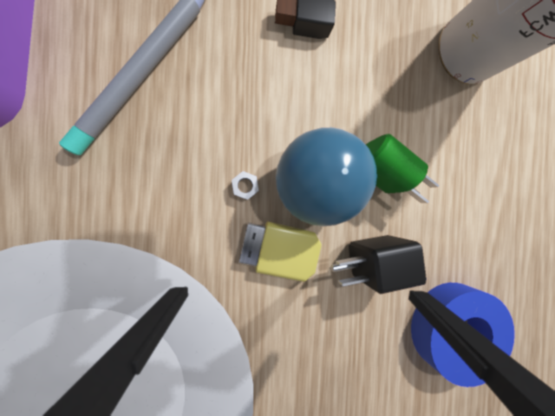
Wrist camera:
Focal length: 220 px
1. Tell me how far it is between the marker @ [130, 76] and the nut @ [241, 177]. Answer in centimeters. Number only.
8.7
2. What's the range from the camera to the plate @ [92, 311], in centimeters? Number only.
13.8
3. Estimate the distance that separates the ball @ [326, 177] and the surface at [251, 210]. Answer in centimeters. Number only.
6.7
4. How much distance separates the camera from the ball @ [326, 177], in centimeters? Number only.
10.4
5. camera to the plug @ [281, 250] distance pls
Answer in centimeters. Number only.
14.7
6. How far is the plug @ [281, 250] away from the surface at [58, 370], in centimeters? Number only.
15.3
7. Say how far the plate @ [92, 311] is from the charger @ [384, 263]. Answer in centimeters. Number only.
18.0
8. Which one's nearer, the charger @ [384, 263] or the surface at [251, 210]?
charger @ [384, 263]
